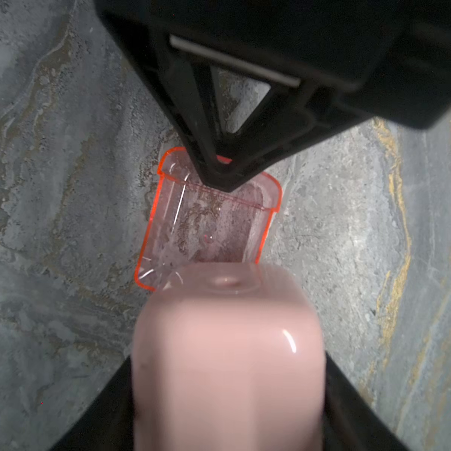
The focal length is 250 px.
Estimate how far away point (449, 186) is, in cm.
13.4
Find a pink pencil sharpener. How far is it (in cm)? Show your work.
Location: (226, 352)
Edges: (131, 357), (325, 357)
Span in the image = 325 - 131 = 194 px
Actual span ≈ 5.4 cm
Distance from the camera = focal length * actual span / span in the image = 250 * 5.4 / 194 = 7.0 cm
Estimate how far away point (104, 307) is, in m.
0.143
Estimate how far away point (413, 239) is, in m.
0.136
